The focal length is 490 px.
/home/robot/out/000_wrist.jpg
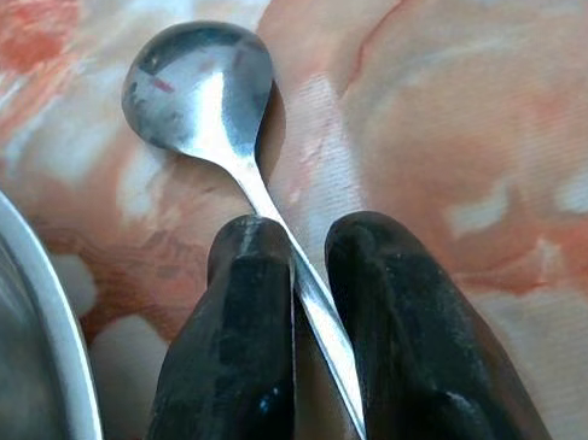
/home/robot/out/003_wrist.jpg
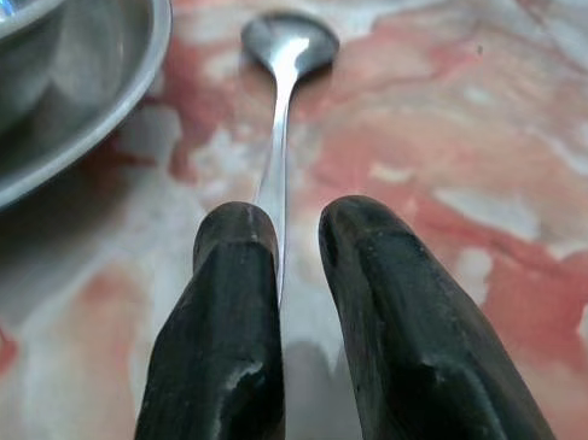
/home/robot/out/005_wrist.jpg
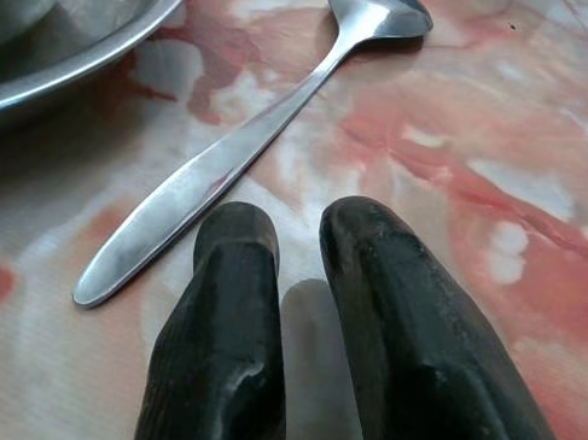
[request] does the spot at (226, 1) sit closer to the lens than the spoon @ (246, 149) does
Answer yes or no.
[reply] No
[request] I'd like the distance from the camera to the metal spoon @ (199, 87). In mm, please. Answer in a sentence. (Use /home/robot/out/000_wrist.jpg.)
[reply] The distance from the camera to the metal spoon @ (199, 87) is 141 millimeters.
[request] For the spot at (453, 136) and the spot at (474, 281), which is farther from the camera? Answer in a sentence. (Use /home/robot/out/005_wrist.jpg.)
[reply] Comparing the spot at (474, 281) and the spot at (453, 136), the more distant object is the spot at (453, 136).
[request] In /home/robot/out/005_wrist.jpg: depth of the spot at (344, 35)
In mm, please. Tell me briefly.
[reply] The spot at (344, 35) is at a depth of 179 millimeters.
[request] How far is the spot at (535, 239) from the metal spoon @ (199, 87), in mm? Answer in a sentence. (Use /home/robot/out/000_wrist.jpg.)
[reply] The estimated distance from the metal spoon @ (199, 87) to the spot at (535, 239) is 96 millimeters.
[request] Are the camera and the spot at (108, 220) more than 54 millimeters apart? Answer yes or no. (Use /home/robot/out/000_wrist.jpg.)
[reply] Yes
